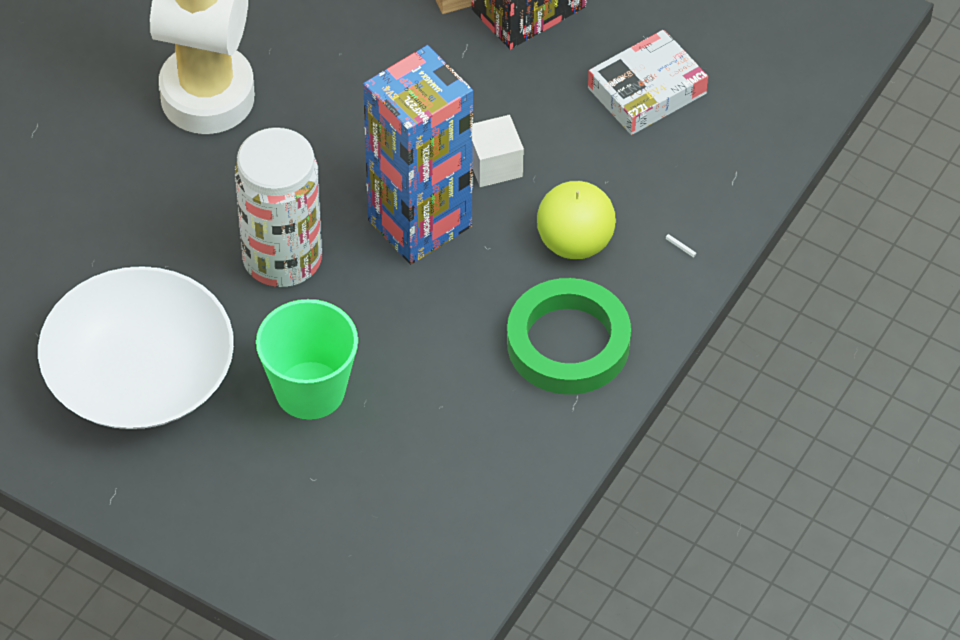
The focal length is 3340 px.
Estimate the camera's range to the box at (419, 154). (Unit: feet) Looks like 9.6 ft.
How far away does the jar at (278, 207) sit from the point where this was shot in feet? Roughly 9.6 ft.
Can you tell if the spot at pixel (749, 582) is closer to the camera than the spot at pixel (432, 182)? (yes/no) No.
